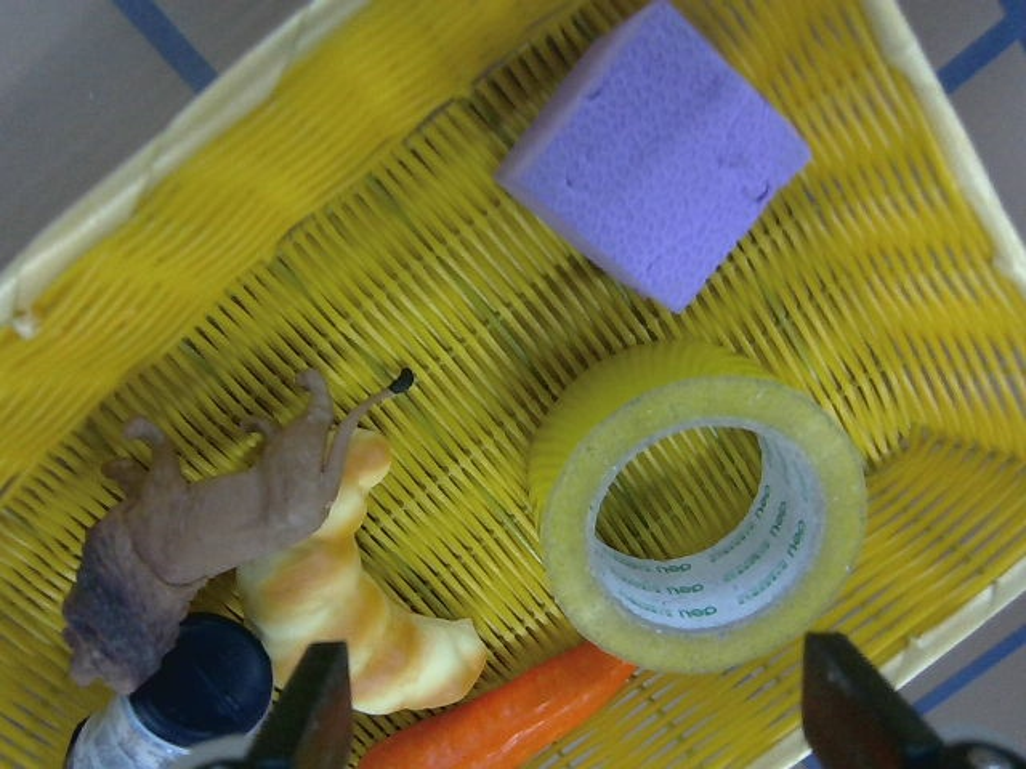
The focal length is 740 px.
### A bar sliding in from the left side of the image would reach which one last, the purple sponge or the brown toy animal?
the purple sponge

### If the brown toy animal were nudged slightly to the right in the image, would the gap between it and the purple sponge in the photo shrink?
yes

### From the viewpoint of someone facing the lens, which side is the dark-capped bottle at (177, 689) on when compared to the yellow tape roll, left or right?
right

### Pushing a blind up over this picture from the bottom, which disappears first: the purple sponge or the carrot?
the carrot

### If something struck the yellow tape roll on its right as seen in the photo, would the yellow tape roll move toward the edge or the middle of the frame?
the middle

### After a 180-degree roll of the camera about its lens axis, is the dark-capped bottle at (177, 689) pictured to the left or right of the carrot?
right

